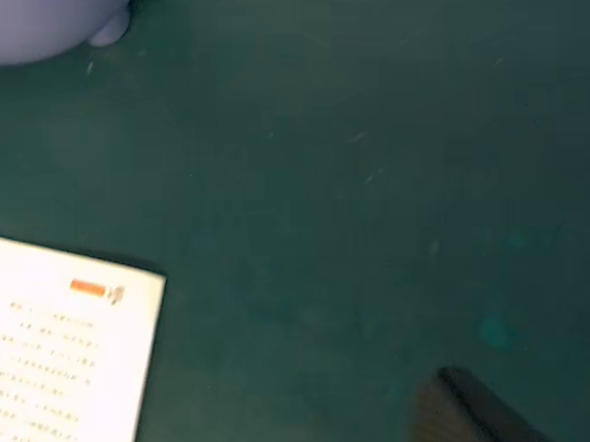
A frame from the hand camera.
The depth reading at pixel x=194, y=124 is 0.370 m.
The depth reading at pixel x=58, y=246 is 0.348 m.
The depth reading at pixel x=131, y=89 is 0.375 m.
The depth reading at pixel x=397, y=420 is 0.337 m.
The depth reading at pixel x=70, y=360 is 0.329 m.
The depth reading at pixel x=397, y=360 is 0.343 m.
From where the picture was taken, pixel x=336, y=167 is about 0.367 m away.
